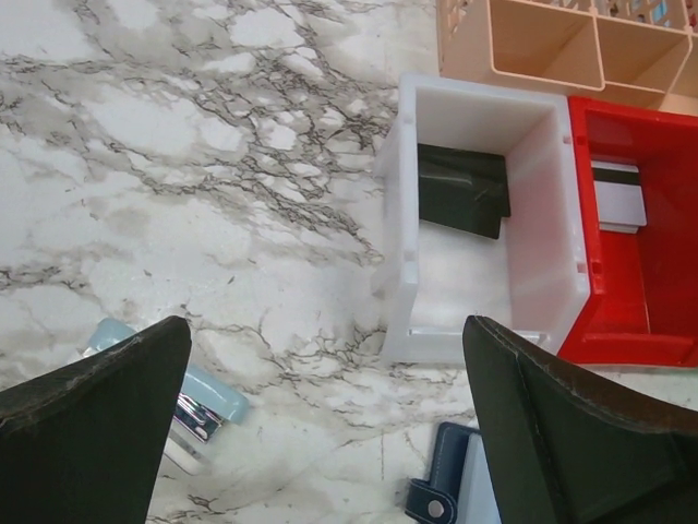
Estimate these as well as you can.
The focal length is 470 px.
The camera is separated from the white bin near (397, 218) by 29 cm.
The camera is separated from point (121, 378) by 10 cm.
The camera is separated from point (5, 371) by 29 cm.
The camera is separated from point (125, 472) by 10 cm.
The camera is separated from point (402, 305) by 28 cm.
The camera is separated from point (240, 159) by 35 cm.
